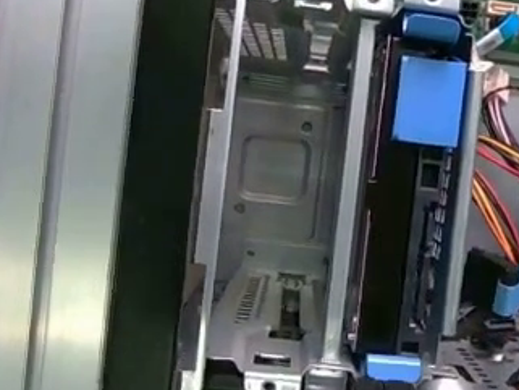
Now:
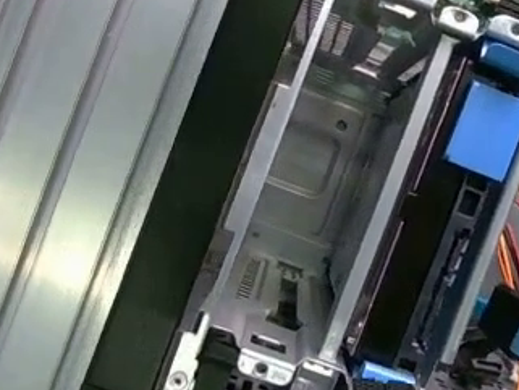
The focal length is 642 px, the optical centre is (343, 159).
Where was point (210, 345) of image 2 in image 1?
[211, 377]
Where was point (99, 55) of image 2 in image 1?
[55, 120]
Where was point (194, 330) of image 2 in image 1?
[193, 367]
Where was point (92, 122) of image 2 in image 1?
[66, 185]
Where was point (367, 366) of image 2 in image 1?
[371, 359]
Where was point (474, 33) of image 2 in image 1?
[391, 9]
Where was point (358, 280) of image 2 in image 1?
[341, 278]
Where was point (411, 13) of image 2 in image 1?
[328, 5]
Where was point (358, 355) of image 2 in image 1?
[359, 350]
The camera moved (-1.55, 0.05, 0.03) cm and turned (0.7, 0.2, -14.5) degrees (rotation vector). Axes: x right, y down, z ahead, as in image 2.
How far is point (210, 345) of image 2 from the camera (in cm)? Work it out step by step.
In image 1: (211, 377)
Lens distortion: small
Corrected for the turn = (211, 377) rotated by (-0.7, -0.2, 14.5) degrees = (157, 345)
Shift in x = 157 − 210 = -53 px
Pixels from centre = 157 − 343 = -186 px
Depth = (focal length × move right − pixels from centre × move ahead) / shift = (642 × (-1.55) − (-186) × 0.03) / (-53) = (-995.1 − (-5.58)) / (-53) = -989.52 / (-53) = 18.7 cm
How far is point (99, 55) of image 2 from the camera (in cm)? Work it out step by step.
In image 1: (55, 120)
Lens distortion: small
Corrected for the turn = (55, 120) rotated by (-0.7, -0.2, 14.5) degrees = (71, 57)
Shift in x = 71 − 99 = -28 px
Pixels from centre = 71 − 343 = -272 px
Depth = (focal length × move right − pixels from centre × move ahead) / shift = (642 × (-1.55) − (-272) × 0.03) / (-28) = (-995.1 − (-8.16)) / (-28) = -986.94 / (-28) = 35.2 cm
